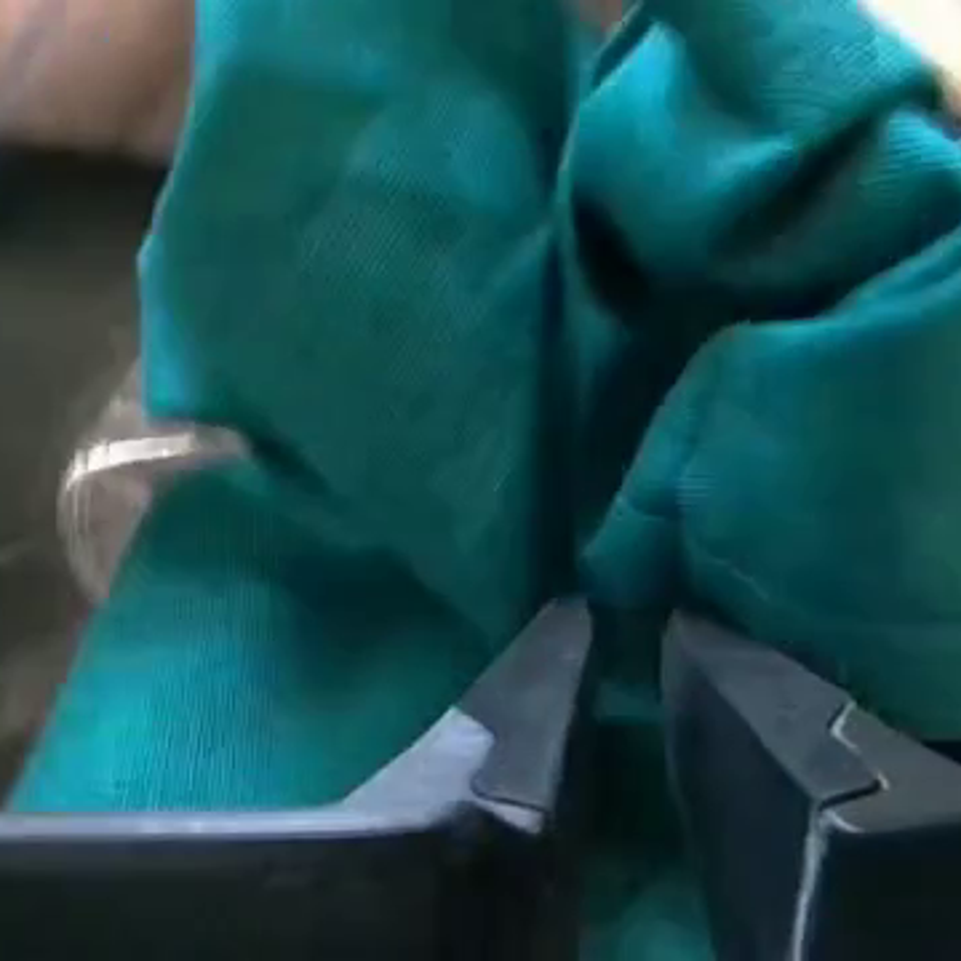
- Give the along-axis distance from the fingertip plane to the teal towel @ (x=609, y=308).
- 2.1 centimetres.
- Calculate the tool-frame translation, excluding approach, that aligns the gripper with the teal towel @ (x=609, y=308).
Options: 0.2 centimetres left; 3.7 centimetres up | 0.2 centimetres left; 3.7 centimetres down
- 0.2 centimetres left; 3.7 centimetres up
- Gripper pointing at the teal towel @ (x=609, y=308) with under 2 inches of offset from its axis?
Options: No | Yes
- Yes
